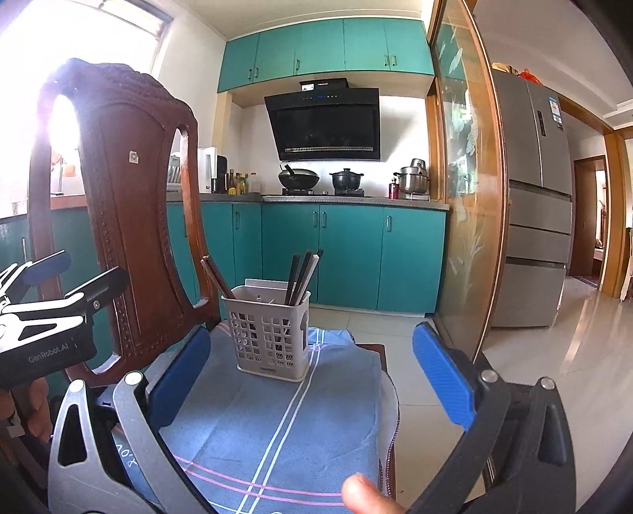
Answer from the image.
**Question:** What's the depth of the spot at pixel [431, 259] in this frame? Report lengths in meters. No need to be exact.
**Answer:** 1.50m.

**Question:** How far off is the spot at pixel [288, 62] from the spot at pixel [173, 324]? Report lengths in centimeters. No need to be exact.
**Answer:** 205cm.

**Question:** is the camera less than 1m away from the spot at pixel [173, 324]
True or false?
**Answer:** True.

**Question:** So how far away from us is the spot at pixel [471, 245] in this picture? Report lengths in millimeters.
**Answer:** 1038mm.

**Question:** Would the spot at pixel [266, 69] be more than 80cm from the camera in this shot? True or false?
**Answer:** True.

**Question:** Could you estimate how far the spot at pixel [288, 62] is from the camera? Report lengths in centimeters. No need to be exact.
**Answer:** 152cm.

